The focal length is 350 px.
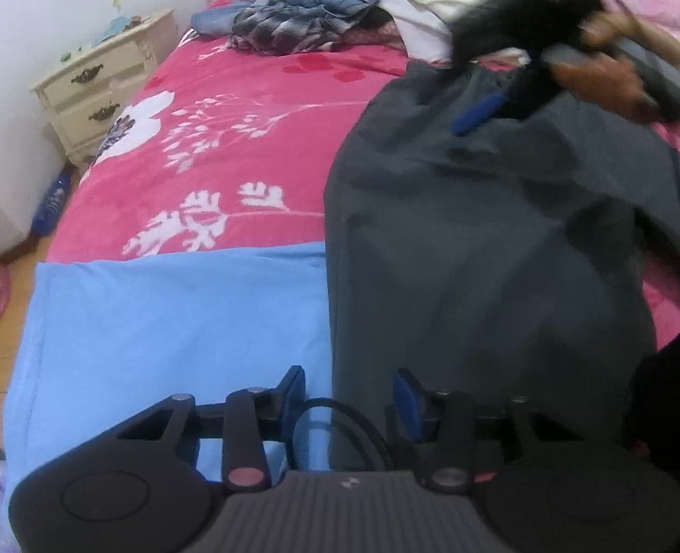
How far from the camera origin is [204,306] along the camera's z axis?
0.24 meters

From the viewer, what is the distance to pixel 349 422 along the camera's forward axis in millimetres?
190

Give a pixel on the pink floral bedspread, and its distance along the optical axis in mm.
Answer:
(235, 154), 355 mm

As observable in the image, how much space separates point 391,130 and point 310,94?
0.17 metres

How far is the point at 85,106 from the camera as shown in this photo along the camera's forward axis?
102.8 cm

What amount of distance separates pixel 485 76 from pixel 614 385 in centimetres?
42.2

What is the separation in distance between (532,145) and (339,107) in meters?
0.24

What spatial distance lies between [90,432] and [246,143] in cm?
32.5

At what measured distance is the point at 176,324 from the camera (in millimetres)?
230

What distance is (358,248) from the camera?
0.26m

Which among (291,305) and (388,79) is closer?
(291,305)

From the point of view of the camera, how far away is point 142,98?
0.51 metres

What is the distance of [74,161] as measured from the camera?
1.23m

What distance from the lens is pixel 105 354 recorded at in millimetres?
219

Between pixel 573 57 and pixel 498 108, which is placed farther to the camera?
pixel 498 108

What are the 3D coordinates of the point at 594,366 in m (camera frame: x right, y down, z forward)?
(0.181, 0.060, 0.193)

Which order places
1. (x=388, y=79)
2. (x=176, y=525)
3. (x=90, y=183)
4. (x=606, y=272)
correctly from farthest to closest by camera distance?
1. (x=388, y=79)
2. (x=90, y=183)
3. (x=606, y=272)
4. (x=176, y=525)

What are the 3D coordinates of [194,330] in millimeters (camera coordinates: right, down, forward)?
(-102, 37, 228)
